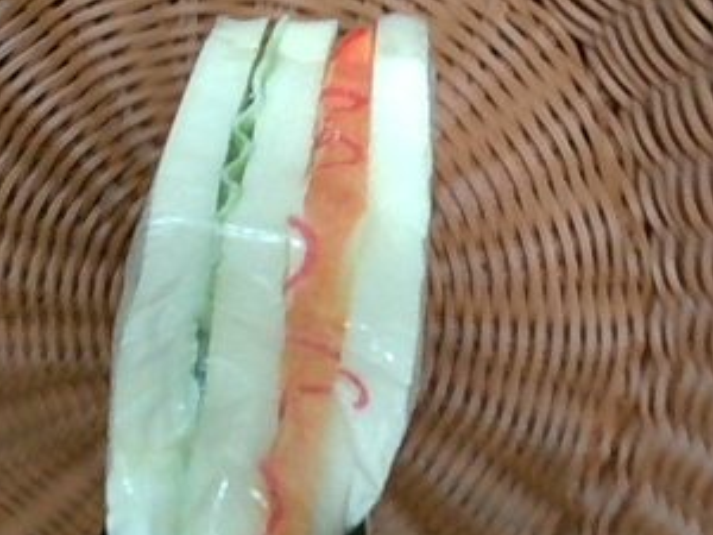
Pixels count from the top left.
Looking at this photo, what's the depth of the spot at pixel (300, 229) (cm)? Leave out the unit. 15.8
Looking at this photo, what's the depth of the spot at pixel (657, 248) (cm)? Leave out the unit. 24.7
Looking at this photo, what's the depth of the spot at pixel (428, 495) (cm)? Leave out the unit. 26.3
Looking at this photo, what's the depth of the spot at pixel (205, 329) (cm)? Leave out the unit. 15.0
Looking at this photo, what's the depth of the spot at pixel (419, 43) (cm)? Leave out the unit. 18.0
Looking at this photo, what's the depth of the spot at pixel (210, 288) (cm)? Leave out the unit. 15.3
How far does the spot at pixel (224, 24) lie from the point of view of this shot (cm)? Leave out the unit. 18.3
